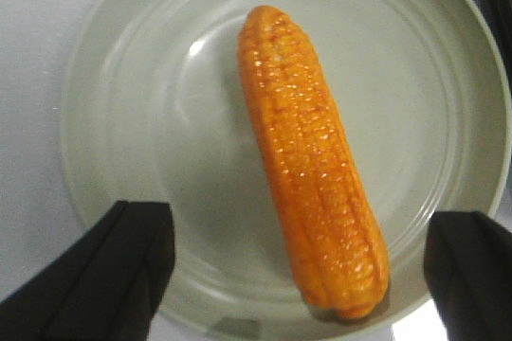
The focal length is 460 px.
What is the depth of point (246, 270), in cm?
21.0
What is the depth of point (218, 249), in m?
0.211
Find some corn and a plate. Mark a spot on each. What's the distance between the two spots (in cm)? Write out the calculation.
Corn: at (336, 245), depth: about 18.0 cm
Plate: at (156, 127), depth: about 21.8 cm
Offset in the image plane: about 9.3 cm
Depth offset = 21.8 - 18.0 = 3.8 cm
Straight-line distance = sqrt(offset in the image plane^2 + depth offset^2) = sqrt(9.3^2 + 3.8^2) = 10.0 cm
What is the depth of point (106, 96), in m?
0.212
